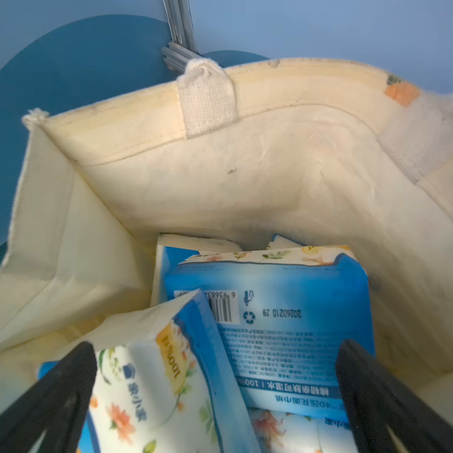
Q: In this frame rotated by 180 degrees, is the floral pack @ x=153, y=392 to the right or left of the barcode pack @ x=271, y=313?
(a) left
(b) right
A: b
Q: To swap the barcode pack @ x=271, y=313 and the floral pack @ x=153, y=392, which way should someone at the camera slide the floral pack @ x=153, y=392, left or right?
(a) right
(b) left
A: a
